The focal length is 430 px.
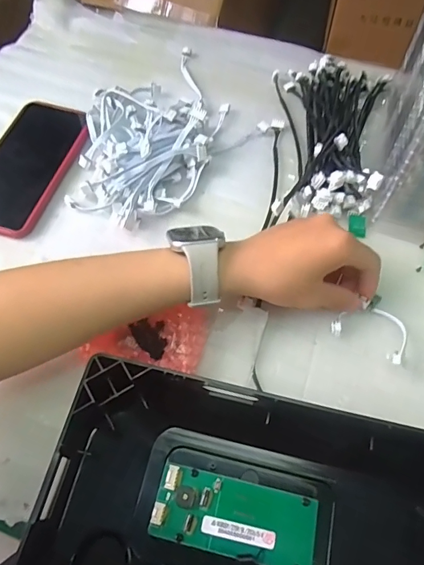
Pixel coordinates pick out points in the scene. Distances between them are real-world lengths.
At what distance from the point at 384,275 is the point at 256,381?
0.158 meters

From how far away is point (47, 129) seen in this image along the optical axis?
0.474 metres

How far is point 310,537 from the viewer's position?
0.290 metres

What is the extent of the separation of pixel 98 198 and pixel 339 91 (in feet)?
0.987

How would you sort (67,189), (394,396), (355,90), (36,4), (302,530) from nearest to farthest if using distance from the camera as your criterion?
(302,530) → (394,396) → (67,189) → (355,90) → (36,4)

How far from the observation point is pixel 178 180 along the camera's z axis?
437 mm

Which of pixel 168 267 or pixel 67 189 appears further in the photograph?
pixel 67 189

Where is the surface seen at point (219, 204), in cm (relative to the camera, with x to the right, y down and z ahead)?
(0.8, -7.9, 43.4)

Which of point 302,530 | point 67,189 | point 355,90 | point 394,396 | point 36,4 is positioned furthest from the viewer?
point 36,4

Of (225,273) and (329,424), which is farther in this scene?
(329,424)

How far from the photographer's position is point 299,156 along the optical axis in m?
0.456

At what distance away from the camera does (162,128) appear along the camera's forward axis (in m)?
0.447

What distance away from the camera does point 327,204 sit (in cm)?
40.7

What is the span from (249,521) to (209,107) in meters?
0.408

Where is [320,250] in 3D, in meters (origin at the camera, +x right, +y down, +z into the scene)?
(0.079, -0.023, 0.314)

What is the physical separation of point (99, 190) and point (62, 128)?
118mm

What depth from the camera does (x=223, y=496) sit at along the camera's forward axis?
300mm

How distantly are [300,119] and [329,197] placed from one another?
129mm

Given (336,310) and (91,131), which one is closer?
(336,310)

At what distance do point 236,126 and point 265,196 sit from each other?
9.9cm

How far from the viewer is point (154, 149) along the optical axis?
1.385 feet

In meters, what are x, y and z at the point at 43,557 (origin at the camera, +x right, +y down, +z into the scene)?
(-0.104, 0.169, 0.264)

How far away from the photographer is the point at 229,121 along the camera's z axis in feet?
1.564
